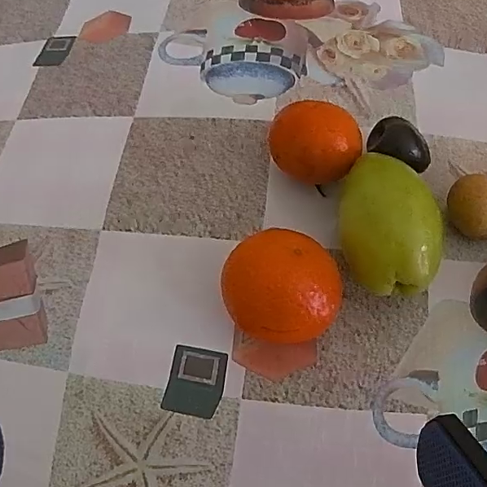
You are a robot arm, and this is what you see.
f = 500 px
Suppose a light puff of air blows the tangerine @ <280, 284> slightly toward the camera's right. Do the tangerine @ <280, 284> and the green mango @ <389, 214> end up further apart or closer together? closer together
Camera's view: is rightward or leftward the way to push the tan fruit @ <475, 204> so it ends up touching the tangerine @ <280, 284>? leftward
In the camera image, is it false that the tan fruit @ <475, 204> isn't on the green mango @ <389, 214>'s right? yes
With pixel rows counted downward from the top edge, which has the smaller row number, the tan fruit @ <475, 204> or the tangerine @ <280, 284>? the tan fruit
